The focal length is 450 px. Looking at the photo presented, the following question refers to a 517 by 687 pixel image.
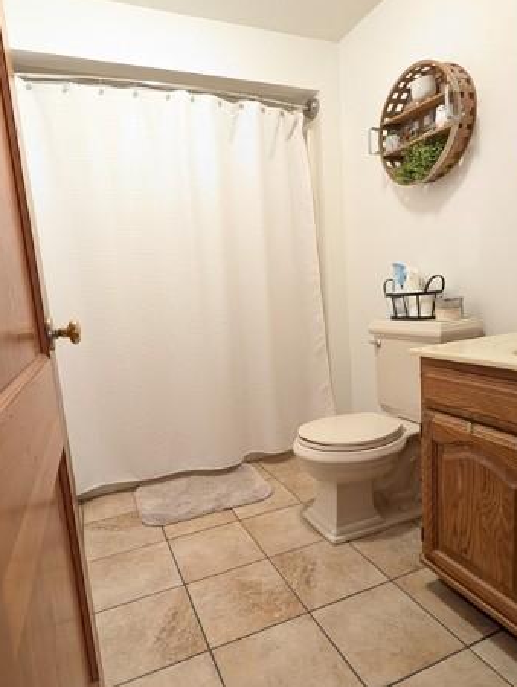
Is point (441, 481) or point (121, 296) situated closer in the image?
point (441, 481)

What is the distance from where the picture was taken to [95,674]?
1073mm

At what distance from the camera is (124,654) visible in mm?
1264

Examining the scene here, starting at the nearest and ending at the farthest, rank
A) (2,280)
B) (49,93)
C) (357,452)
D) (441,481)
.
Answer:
(2,280), (441,481), (357,452), (49,93)

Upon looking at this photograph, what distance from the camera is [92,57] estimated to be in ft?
6.62

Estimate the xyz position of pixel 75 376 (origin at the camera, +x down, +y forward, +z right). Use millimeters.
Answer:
(164, 2128, -863)

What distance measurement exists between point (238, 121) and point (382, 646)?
2320 mm

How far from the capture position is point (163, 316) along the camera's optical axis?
7.40 feet

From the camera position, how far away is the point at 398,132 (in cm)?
206

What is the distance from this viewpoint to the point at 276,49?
2.33 meters

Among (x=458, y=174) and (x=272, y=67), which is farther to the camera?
(x=272, y=67)

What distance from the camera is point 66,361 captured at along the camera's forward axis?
2109mm

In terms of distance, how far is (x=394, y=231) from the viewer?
2.22 meters

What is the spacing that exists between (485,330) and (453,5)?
126 cm

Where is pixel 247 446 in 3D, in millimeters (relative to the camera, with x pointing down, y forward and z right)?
(585, 2483, -56)

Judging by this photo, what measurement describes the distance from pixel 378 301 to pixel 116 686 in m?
1.96

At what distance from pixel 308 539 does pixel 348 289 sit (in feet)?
4.77

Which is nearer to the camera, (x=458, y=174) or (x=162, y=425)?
(x=458, y=174)

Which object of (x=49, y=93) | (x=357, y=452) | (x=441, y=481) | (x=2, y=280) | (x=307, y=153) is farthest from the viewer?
(x=307, y=153)

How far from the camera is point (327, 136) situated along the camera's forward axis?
252 cm

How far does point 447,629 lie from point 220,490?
1.23 metres

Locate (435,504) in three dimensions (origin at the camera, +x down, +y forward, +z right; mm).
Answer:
(500, 1349, 547)

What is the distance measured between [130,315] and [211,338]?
42 cm
